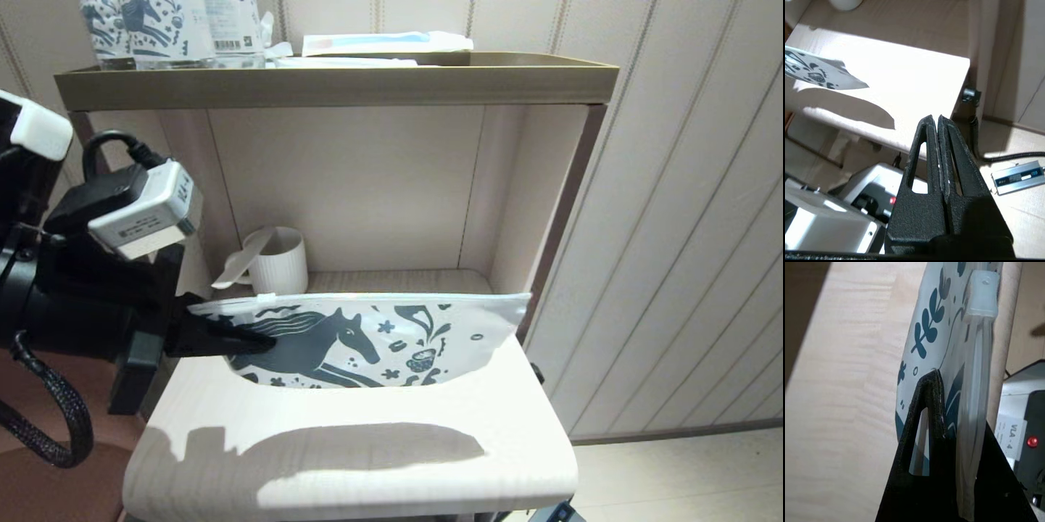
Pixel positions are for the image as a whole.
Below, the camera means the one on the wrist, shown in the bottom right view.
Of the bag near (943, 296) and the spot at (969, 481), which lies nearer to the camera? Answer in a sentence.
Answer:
The nearer one is the spot at (969, 481).
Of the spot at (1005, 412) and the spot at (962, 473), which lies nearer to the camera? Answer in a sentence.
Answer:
The nearer one is the spot at (962, 473).
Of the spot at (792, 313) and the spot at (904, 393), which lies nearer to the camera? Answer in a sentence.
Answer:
The nearer one is the spot at (904, 393).
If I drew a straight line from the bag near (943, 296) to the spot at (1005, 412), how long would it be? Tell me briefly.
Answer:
Best guess: 739 millimeters.
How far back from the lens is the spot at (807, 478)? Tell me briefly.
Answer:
Close to 292 millimeters.
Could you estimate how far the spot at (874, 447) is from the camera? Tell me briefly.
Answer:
292 millimeters or so.
